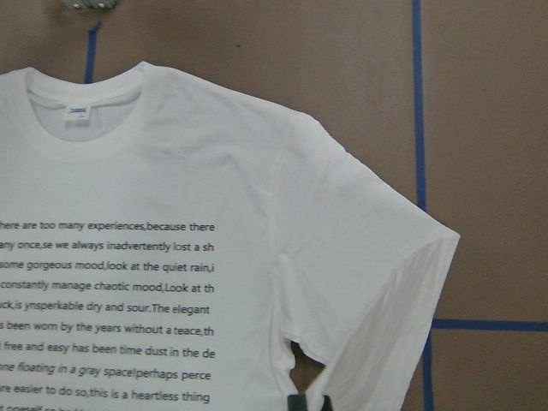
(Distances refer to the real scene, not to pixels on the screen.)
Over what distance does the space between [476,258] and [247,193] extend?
261 millimetres

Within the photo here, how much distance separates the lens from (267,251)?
441mm

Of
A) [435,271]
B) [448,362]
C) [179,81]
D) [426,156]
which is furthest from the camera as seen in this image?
[179,81]

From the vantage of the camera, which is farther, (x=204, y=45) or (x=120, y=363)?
(x=204, y=45)

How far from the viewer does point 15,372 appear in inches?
17.18

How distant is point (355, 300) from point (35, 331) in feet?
1.16

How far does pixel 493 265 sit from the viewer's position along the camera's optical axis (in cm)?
42.7

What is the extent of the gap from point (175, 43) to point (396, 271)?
37.4cm

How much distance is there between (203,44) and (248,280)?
291 mm

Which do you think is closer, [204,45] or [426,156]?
[426,156]

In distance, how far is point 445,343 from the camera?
417 mm

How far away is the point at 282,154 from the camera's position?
18.08 inches

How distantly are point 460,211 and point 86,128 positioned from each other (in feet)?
1.47

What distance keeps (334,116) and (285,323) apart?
240 millimetres

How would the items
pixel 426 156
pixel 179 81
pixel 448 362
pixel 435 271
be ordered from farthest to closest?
pixel 179 81 > pixel 426 156 > pixel 448 362 > pixel 435 271

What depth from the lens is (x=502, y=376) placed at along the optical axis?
409 millimetres

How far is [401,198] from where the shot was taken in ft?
1.35

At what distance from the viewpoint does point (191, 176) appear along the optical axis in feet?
1.52

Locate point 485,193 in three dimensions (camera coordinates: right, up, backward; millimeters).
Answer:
(233, 11, -439)

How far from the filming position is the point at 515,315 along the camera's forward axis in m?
0.42

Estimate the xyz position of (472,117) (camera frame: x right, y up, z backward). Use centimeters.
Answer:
(22.6, 9.9, -45.3)

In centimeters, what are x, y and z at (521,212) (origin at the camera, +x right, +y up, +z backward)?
(26.9, -0.9, -43.3)

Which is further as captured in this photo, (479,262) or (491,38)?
(491,38)
